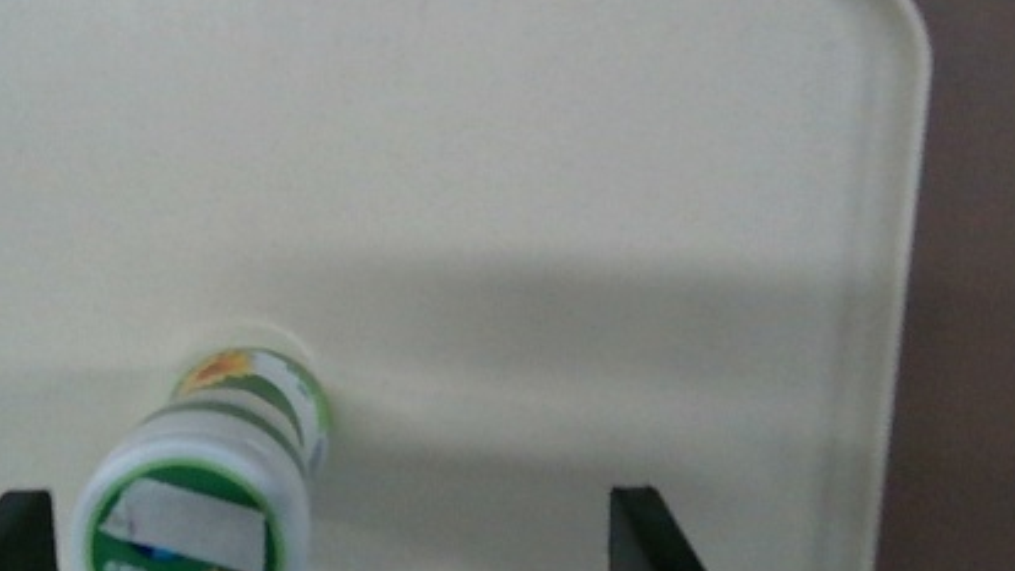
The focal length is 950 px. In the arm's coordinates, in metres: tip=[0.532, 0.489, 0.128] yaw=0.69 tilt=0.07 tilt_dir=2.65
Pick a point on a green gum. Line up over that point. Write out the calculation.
Green gum: pixel (202, 533)
Going straight down, the gripper lands at: (379, 314)
Gap right in the picture ≈ -0.033 m
Gap up in the picture ≈ -0.024 m
Picture right, in the arm's axes = (cos(yaw), sin(yaw)) = (cos(0.69), sin(0.69)) = (0.771, 0.637)
Picture up, in the arm's axes = (-sin(yaw), cos(yaw)) = (-0.637, 0.771)
Move = gap right × picture right + gap up × picture up = -0.033 × (0.771, 0.637) + (-0.024) × (-0.637, 0.771) = (-0.010, -0.040) m
Goal = tip + move = (0.532, 0.489) + (-0.010, -0.040) = (0.522, 0.449) m
Distance to move = √((-0.010)² + (-0.040)²) = 0.041 m
Lined up already (within 0.02 m)? 0.041 ≥ 0.02, so no
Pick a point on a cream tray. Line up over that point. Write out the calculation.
Cream tray: pixel (582, 145)
Going straight down, the gripper lands at: (379, 314)
Gap right in the picture ≈ 0.063 m
Gap up in the picture ≈ 0.051 m
Picture right, in the arm's axes = (cos(yaw), sin(yaw)) = (cos(0.69), sin(0.69)) = (0.771, 0.637)
Picture up, in the arm's axes = (-sin(yaw), cos(yaw)) = (-0.637, 0.771)
Move = gap right × picture right + gap up × picture up = 0.063 × (0.771, 0.637) + 0.051 × (-0.637, 0.771) = (0.016, 0.079) m
Goal = tip + move = (0.532, 0.489) + (0.016, 0.079) = (0.548, 0.568) m
Distance to move = √(0.016² + 0.079²) = 0.081 m
Lined up already (within 0.02 m)? 0.081 ≥ 0.02, so no
